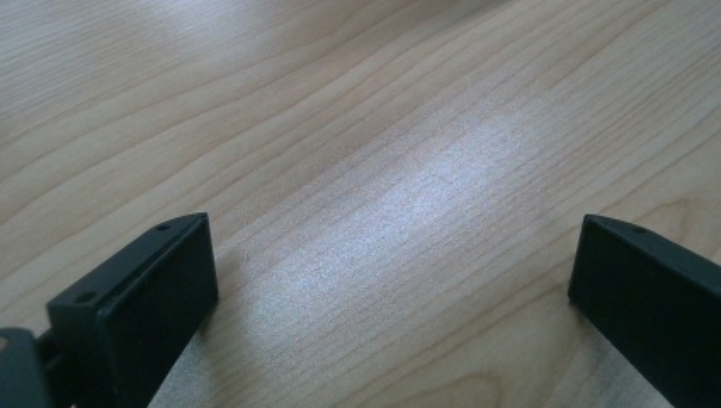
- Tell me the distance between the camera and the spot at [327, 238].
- The estimated depth of the spot at [327, 238] from the camera is 10.7 cm.
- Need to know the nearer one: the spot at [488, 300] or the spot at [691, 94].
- Of the spot at [488, 300] and the spot at [691, 94], the one in front from the camera's view is the spot at [488, 300].
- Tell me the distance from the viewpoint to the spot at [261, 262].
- The spot at [261, 262] has a depth from the camera of 10.4 cm.
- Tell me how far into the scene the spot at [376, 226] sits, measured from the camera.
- The distance between the lens and the spot at [376, 226] is 10.8 cm.
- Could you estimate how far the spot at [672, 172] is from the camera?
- The camera sees the spot at [672, 172] at a depth of 11.5 cm.
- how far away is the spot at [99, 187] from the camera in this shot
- In camera coordinates, the spot at [99, 187] has a depth of 11.4 cm.
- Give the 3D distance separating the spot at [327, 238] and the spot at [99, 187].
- Measured point to point, the spot at [327, 238] and the spot at [99, 187] are 7.4 cm apart.
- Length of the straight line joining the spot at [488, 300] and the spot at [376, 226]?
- In the real scene, the spot at [488, 300] and the spot at [376, 226] are separated by 3.7 cm, point to point.
